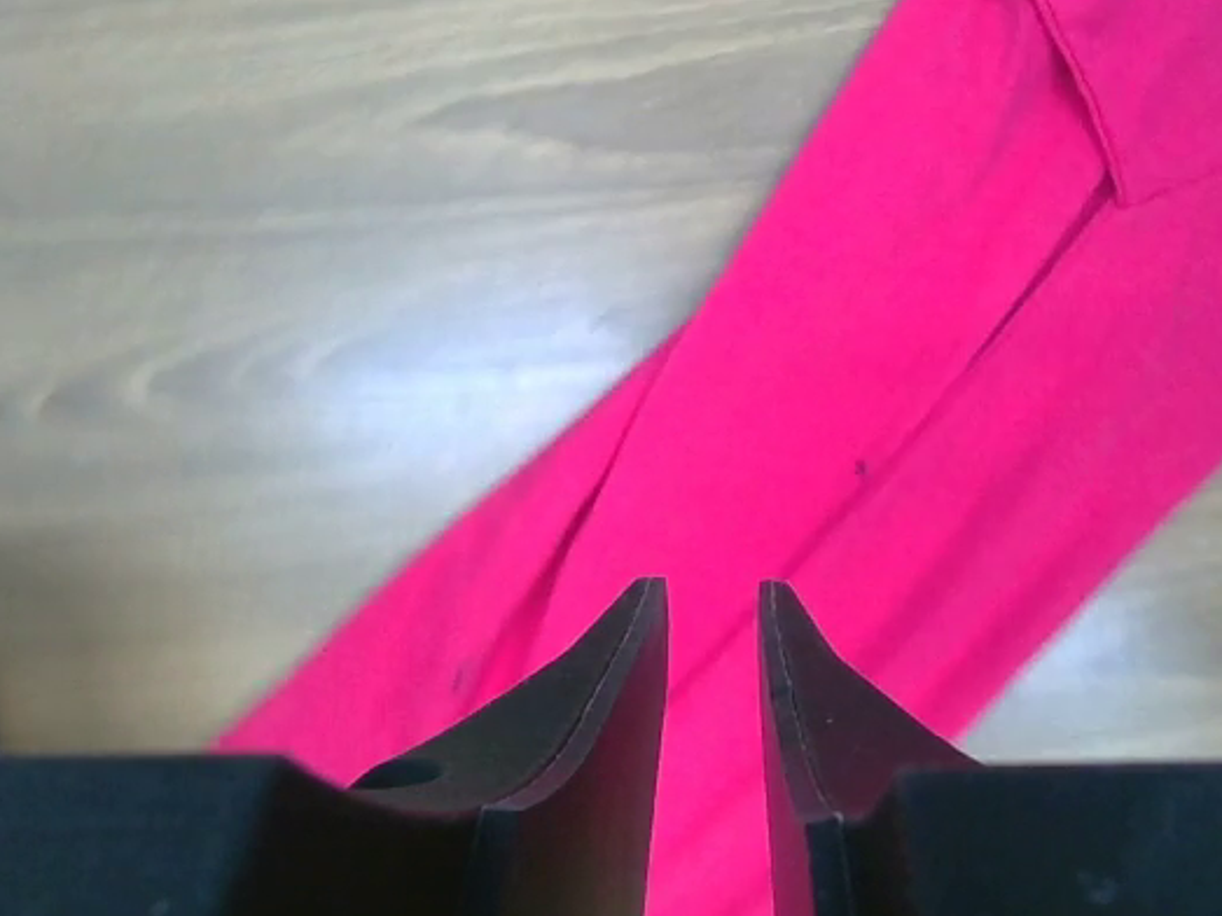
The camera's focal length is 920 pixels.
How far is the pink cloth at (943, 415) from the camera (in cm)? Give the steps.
True span ≈ 17.6 cm
Edges: (750, 232), (1107, 571)
Span in the image = √((1107 − 750)² + (571 − 232)²) = 492 px
Distance = focal length × true span ÷ span in the image = 920 × 17.6 ÷ 492 = 32.9 cm
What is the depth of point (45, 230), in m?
0.301
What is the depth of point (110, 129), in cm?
29.9
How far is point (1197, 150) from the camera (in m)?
0.309
